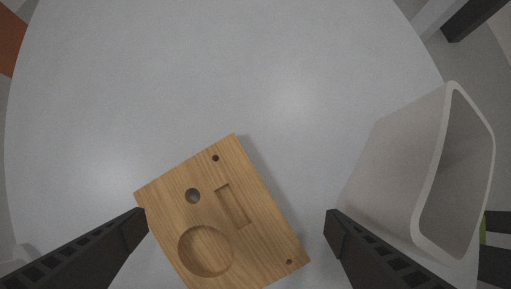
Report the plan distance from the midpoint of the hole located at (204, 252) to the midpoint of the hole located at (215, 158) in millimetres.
68 mm.

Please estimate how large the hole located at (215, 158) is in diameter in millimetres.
5 mm.

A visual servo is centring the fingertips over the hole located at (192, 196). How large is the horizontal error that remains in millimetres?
33 mm.

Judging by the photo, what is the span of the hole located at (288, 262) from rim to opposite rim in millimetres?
5 mm.

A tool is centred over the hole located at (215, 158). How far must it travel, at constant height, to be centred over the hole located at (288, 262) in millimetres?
89 mm.

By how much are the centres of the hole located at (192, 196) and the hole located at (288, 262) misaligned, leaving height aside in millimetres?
82 mm.

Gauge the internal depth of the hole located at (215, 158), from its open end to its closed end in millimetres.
8 mm.

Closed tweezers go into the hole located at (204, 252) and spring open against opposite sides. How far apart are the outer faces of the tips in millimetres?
41 mm.

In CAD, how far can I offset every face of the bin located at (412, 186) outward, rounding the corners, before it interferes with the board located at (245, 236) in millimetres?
38 mm.

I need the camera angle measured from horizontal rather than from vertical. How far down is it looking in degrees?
81 deg.

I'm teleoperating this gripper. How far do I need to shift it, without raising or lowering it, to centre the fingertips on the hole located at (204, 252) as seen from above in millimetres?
36 mm.

